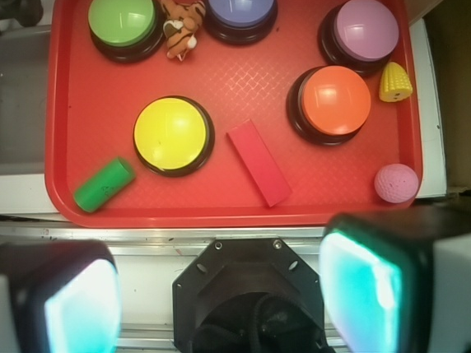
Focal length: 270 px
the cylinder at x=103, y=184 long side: 6.6 cm
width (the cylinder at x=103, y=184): 3.0 cm
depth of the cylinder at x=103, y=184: 27.5 cm
